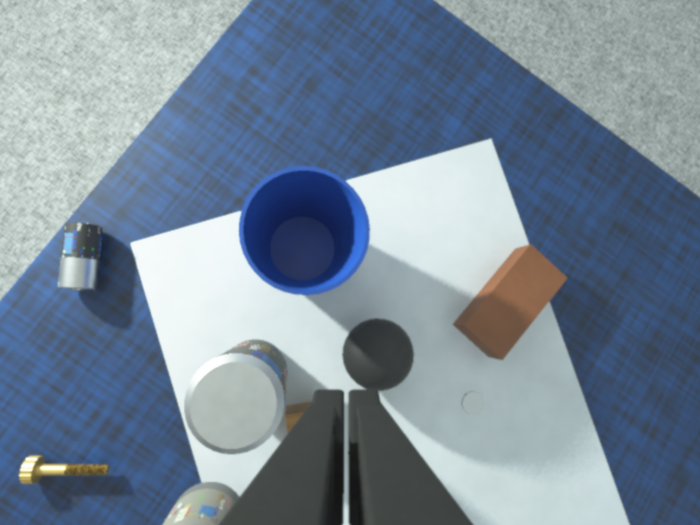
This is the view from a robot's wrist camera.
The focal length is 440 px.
From the lens, the block at (509,301) is about 374 millimeters away.
In the real scene, the ball at (377,355) and the bolt at (41,468) are separated by 263 millimeters, point to point.
From the viewpoint of this photo, the battery at (80,256) is 337 millimeters away.
The cup at (303,231) sits 382 millimeters from the camera.
The camera sees the can at (238,398) at a depth of 237 millimeters.
